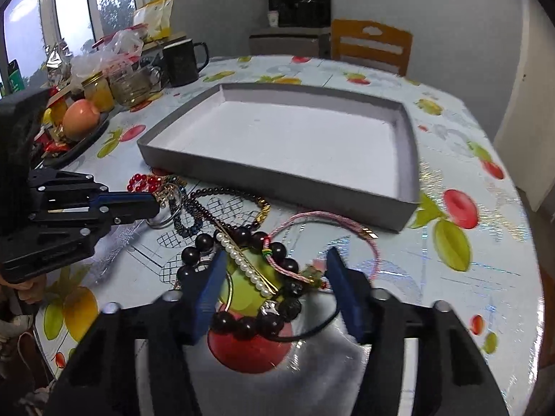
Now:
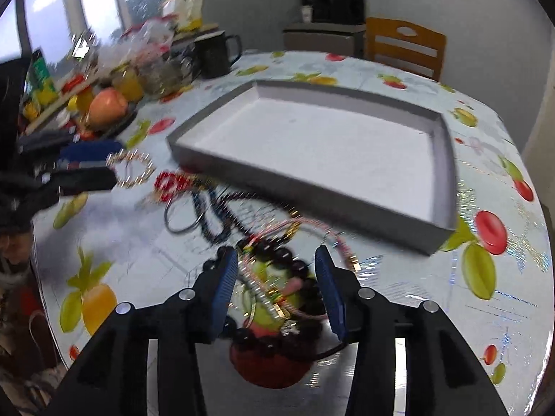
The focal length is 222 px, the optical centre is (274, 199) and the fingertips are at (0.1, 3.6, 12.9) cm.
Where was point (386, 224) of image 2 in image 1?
[352, 204]
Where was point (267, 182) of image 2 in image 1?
[235, 176]
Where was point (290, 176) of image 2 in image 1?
[257, 167]
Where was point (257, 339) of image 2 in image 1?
[236, 321]
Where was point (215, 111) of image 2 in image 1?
[184, 115]
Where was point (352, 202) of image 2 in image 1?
[318, 187]
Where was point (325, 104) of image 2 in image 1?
[289, 102]
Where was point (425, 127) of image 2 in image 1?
[387, 117]
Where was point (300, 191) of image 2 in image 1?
[267, 181]
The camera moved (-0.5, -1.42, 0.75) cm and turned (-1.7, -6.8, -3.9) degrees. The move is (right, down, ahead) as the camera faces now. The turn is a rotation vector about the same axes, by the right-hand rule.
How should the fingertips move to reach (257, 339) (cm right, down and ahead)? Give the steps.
Match in image 1: (236, 321)
Lens distortion: too large to triangulate
Estimated depth: about 11.1 cm
Right of the camera: about -1.0 cm
Down from the camera: about 8.3 cm
Offset = (right, down, depth) - fingertips = (-1.0, 8.3, 11.1) - (0.1, 3.6, 12.9) = (-1.1, 4.7, -1.8) cm
Is that point where the fingertips would close? no
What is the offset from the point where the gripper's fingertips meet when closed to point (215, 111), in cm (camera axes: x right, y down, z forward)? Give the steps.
Match in image 1: (184, 115)
Lens distortion: too large to triangulate
Estimated depth: about 28.6 cm
Right of the camera: about -8.2 cm
Down from the camera: about -12.3 cm
Offset = (right, down, depth) - fingertips = (-8.2, -12.3, 28.6) - (0.1, 3.6, 12.9) = (-8.3, -15.9, 15.7) cm
Is that point where the fingertips would close? no
